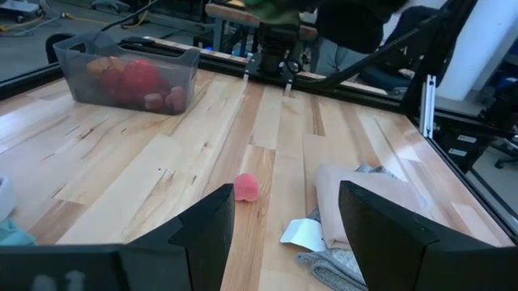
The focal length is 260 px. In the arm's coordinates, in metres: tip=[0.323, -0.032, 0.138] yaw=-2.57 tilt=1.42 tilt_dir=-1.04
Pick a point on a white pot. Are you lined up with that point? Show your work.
White pot: pixel (6, 187)
Spot straight below the gripper: below the picture
Offset right in the picture ≈ -0.208 m
Offset up in the picture ≈ 0.091 m
Picture right, in the arm's axes = (cos(yaw), sin(yaw)) = (cos(-2.57), sin(-2.57)) = (-0.841, -0.541)
Picture up, in the arm's axes = (-sin(yaw), cos(yaw)) = (0.541, -0.841)
Move = offset right × picture right + offset up × picture up = -0.208 × (-0.841, -0.541) + 0.091 × (0.541, -0.841) = (0.224, 0.036) m
Goal = tip + move = (0.323, -0.032) + (0.224, 0.036) = (0.547, 0.004) m
Distance to move = √(0.224² + 0.036²) = 0.227 m
Lined up (within 0.02 m)? 0.227 ≥ 0.02, so no
